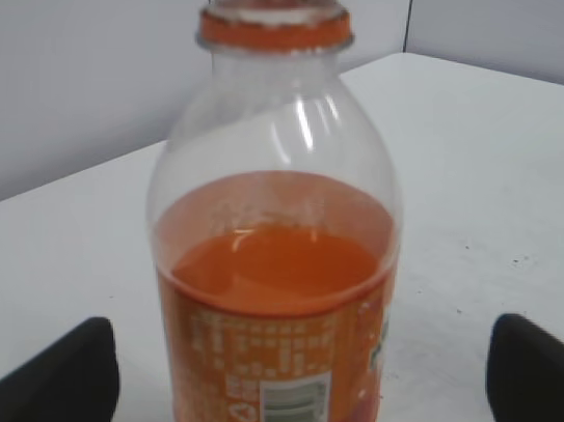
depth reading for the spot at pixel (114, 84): 51.8 cm
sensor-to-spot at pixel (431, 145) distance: 53.4 cm
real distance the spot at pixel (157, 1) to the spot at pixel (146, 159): 16.1 cm
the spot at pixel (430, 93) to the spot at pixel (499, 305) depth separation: 34.4 cm
